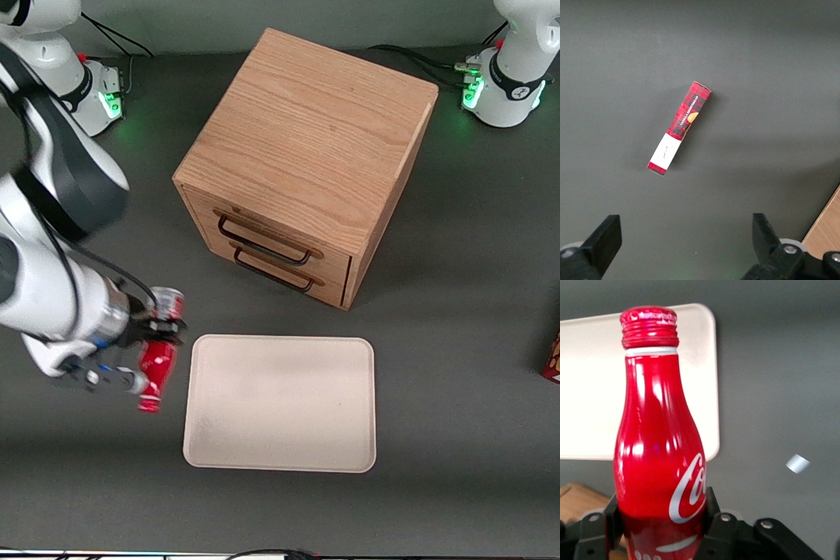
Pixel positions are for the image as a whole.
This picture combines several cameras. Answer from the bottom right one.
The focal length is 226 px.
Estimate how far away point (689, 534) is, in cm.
11.3
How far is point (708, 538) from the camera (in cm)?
8.5
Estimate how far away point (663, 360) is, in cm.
10.0
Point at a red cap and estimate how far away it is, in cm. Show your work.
Pixel: (648, 325)
Edge pixels: (622, 328), (675, 325)
Span in the image = √((675 − 622)² + (328 − 325)²) = 53 px
Actual span ≈ 2.4 cm
Depth = focal length × actual span / span in the image = 226 × 2.4 / 53 = 10.2 cm
